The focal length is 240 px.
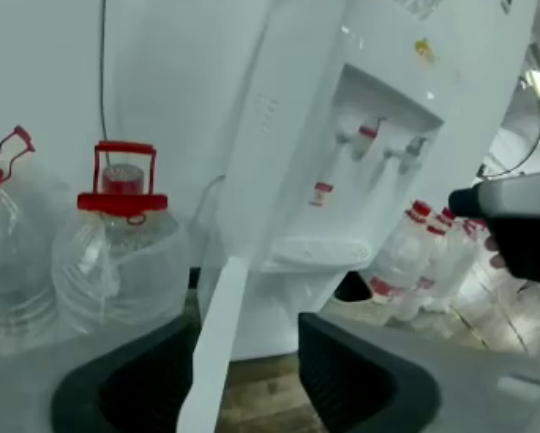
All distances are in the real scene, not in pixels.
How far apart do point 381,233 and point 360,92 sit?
29.1cm

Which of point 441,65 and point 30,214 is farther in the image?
point 30,214

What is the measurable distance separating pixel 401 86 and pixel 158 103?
1.445ft

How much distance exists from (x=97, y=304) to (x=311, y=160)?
37.4 centimetres

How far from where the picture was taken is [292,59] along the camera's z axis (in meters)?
0.32

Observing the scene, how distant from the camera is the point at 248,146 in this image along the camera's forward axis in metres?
0.46

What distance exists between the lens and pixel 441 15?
20.19 inches

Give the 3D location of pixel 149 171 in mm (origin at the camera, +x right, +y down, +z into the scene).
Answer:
(-221, -82, 400)

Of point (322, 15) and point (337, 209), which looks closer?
point (322, 15)

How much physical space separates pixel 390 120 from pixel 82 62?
0.56 metres

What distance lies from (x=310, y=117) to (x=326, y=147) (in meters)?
0.07

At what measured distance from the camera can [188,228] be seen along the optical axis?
2.073 feet

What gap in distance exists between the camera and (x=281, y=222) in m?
0.38

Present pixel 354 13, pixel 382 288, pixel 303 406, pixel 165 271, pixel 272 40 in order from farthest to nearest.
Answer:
pixel 382 288, pixel 303 406, pixel 272 40, pixel 165 271, pixel 354 13

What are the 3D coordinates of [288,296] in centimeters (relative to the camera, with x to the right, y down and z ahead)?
(5.8, 25.0, 73.1)

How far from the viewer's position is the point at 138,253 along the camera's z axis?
0.30 m

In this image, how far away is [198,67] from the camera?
0.42 meters

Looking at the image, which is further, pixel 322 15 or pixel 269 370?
pixel 269 370

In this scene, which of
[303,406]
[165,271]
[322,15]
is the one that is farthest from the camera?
[303,406]

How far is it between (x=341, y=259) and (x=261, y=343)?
0.39 metres

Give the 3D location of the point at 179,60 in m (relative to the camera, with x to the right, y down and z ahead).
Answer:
(-0.176, -0.308, 0.396)

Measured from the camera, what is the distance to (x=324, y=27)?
0.812ft

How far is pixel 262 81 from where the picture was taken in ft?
1.37
